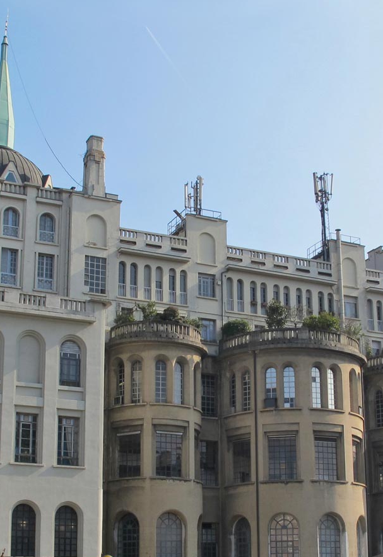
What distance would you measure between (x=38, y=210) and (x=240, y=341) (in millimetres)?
15450

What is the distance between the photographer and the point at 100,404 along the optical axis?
56.4 metres

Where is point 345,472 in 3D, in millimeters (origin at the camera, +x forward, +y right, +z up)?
(62168, 9209, -11644)

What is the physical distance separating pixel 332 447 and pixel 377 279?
19.5 m

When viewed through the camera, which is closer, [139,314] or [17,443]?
[17,443]

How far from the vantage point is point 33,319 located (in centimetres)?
5601

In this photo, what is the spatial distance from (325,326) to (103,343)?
15712mm

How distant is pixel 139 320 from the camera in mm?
64680

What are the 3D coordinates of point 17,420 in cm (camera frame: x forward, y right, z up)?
(5441, -911, -747)

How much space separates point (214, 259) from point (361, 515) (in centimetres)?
2024

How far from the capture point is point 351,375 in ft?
215

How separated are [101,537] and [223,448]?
11.0 metres

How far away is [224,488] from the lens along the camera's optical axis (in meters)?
64.3

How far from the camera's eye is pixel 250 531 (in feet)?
202

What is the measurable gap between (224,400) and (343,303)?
15042 millimetres

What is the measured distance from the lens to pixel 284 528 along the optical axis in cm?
6066

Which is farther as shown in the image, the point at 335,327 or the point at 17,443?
the point at 335,327

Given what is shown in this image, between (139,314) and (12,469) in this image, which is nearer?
(12,469)

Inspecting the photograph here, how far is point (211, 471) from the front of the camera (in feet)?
214

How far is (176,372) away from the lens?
6300 centimetres

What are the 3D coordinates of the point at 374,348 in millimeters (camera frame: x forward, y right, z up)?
(76948, 13553, -5211)
